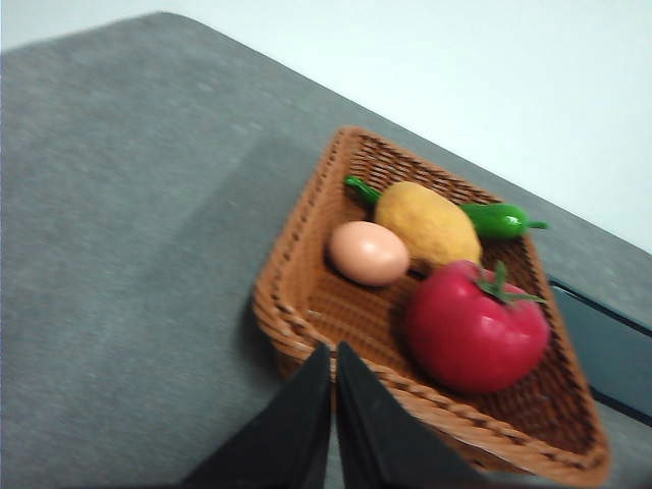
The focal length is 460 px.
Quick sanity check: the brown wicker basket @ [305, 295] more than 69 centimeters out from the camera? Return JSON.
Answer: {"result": false}
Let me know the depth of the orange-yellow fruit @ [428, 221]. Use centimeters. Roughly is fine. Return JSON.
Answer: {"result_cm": 34}
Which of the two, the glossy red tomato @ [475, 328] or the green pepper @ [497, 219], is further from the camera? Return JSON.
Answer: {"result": "green pepper"}
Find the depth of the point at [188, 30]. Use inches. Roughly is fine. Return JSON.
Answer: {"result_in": 24}
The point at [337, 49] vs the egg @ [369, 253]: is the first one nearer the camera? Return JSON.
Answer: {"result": false}
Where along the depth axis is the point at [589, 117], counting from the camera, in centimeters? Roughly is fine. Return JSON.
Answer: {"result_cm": 68}
